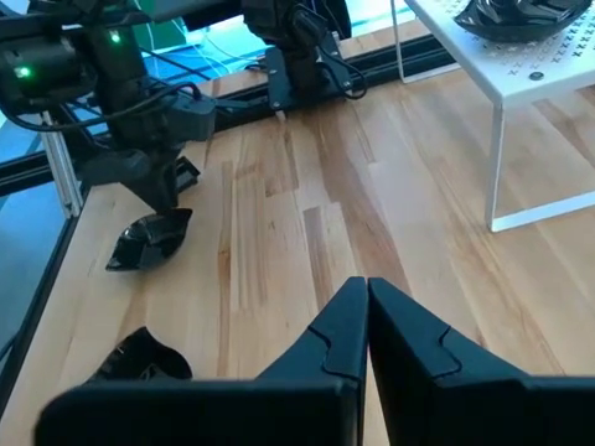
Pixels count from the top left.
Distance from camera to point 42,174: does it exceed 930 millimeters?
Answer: No.
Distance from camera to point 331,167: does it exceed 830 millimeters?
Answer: No.
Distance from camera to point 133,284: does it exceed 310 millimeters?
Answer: Yes.
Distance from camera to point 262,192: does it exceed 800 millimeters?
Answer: No.
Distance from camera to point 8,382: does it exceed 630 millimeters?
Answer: No.
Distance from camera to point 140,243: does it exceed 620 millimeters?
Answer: No.
